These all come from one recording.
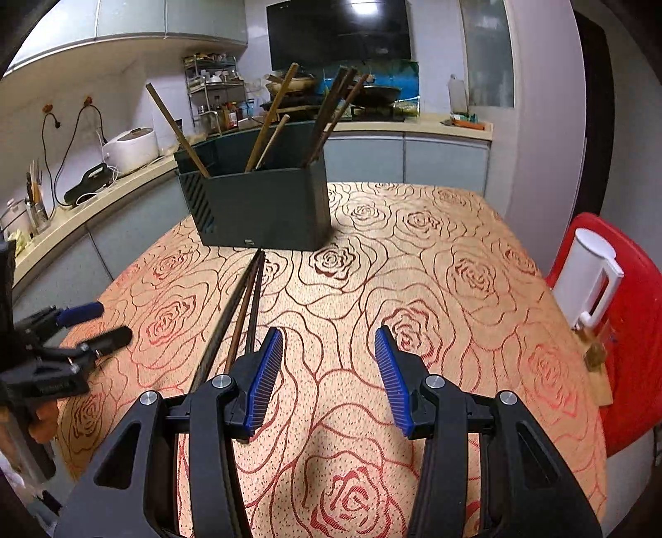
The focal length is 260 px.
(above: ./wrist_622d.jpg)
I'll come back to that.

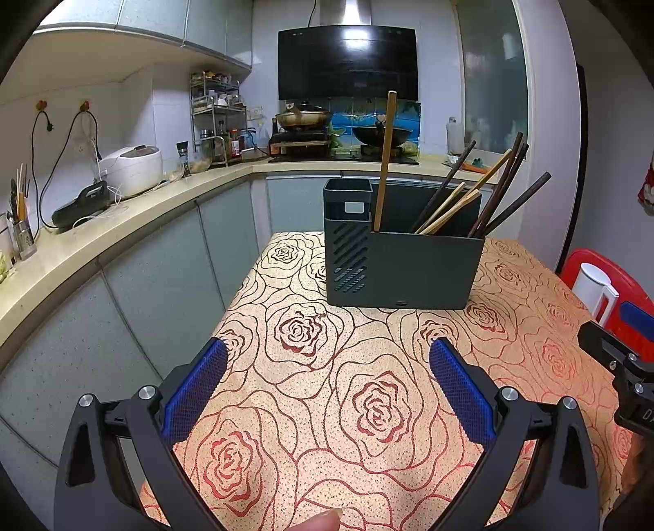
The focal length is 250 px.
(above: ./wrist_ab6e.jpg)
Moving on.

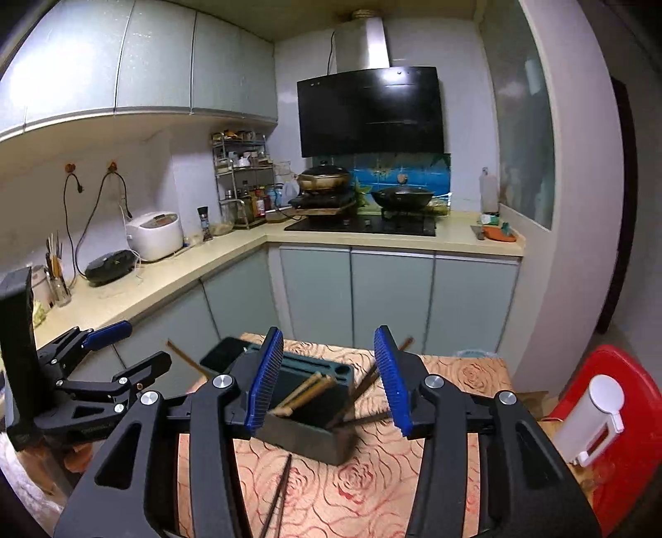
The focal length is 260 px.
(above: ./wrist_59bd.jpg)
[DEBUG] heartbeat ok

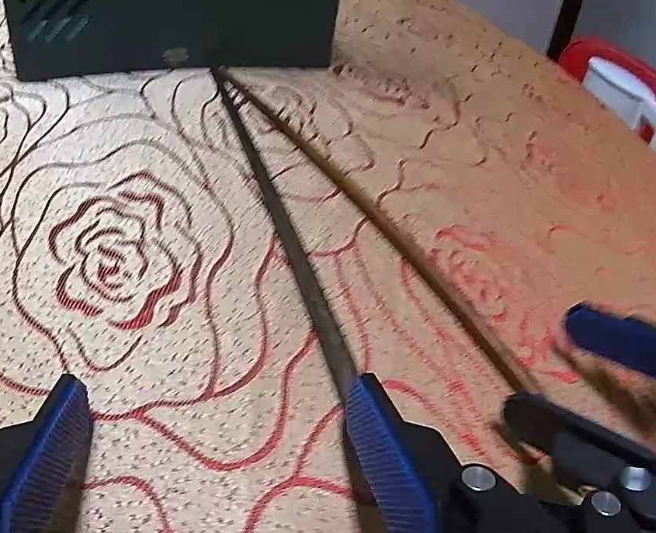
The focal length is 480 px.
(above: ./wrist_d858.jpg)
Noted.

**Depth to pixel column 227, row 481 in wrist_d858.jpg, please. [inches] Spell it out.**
Five inches.

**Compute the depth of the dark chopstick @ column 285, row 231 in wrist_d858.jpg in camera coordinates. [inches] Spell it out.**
Seven inches.

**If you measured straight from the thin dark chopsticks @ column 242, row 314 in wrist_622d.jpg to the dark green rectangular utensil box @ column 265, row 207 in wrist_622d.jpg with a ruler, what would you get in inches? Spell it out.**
Six inches.

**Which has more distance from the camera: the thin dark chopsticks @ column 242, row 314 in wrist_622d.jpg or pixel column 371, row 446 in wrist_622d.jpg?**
The thin dark chopsticks @ column 242, row 314 in wrist_622d.jpg.

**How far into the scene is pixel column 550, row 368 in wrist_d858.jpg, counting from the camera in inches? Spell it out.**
Seven inches.

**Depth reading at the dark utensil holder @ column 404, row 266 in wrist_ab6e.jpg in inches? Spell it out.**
Twelve inches.

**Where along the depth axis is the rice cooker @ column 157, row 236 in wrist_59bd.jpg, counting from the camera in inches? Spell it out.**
Thirty-seven inches.

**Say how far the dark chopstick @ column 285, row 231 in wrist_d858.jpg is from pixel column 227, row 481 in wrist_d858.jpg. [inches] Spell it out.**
Four inches.

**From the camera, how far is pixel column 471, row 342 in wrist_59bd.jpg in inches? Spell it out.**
Forty-one inches.

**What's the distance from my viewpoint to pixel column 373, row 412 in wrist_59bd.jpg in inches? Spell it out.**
Sixteen inches.

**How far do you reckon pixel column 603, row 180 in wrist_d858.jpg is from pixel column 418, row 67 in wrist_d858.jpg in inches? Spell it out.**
Six inches.

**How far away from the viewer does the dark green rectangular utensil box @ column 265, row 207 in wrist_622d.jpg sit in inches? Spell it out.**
Twelve inches.

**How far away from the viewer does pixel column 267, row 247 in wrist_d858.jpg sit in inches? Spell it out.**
Seven inches.

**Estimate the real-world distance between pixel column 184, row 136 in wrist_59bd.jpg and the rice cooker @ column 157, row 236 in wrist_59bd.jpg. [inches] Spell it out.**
Twenty-three inches.

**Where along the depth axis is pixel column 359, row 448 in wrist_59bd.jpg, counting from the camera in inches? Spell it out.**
Thirteen inches.

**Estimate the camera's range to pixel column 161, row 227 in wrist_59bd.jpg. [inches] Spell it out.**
Thirty-seven inches.

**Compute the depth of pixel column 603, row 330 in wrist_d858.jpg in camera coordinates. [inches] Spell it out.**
Six inches.

